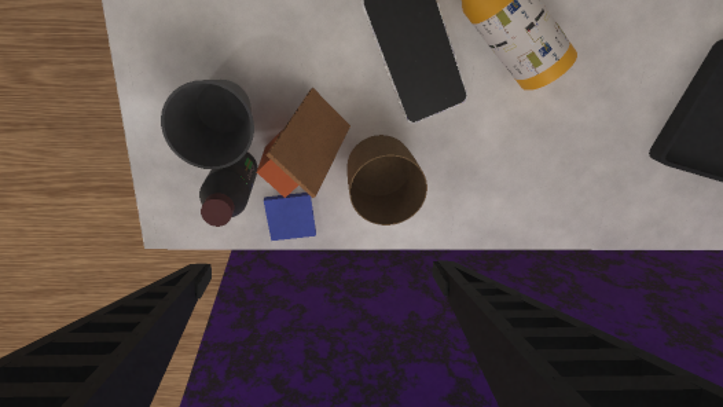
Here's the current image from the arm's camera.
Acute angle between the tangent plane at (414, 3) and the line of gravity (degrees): 90
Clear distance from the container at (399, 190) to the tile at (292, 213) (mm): 51
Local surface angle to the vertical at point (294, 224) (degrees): 90
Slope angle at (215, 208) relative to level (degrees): 1
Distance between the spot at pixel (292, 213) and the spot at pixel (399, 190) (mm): 135
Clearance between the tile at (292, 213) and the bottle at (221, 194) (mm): 25
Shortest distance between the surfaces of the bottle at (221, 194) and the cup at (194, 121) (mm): 5
